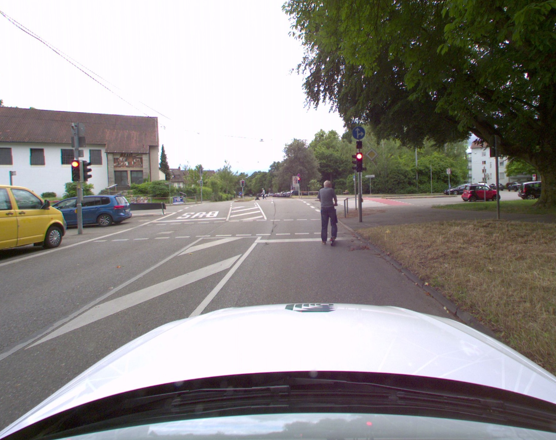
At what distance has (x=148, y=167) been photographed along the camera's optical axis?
4765 centimetres

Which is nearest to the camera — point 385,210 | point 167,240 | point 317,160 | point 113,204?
point 167,240

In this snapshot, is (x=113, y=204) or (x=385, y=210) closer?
(x=113, y=204)

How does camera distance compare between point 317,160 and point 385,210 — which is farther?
point 317,160

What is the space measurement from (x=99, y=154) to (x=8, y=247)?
179 ft

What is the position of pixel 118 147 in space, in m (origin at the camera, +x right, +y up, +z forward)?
(-22.96, 10.54, 44.67)

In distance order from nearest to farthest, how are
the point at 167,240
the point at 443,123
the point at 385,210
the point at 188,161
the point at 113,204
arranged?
the point at 167,240 < the point at 443,123 < the point at 113,204 < the point at 385,210 < the point at 188,161

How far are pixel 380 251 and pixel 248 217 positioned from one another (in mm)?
11087

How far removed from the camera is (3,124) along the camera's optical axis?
43066mm

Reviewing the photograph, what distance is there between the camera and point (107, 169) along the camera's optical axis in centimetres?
4377

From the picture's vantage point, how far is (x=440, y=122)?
44.3ft

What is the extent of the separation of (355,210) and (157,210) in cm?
1608

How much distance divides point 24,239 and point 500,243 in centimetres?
1172

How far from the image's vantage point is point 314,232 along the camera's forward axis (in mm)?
10970

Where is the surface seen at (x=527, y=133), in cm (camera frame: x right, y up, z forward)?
(1298, 439, 1389)

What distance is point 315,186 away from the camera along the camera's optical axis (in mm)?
49137

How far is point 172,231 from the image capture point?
1287 cm

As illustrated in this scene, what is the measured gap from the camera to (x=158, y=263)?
22.7 ft

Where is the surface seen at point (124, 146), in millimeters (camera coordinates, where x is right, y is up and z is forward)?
(-22335, 10731, 44970)

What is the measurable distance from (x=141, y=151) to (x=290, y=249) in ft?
144

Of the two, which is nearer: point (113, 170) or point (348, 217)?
point (348, 217)

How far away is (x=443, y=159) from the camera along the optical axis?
42.5 meters

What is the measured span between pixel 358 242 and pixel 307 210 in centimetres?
1233
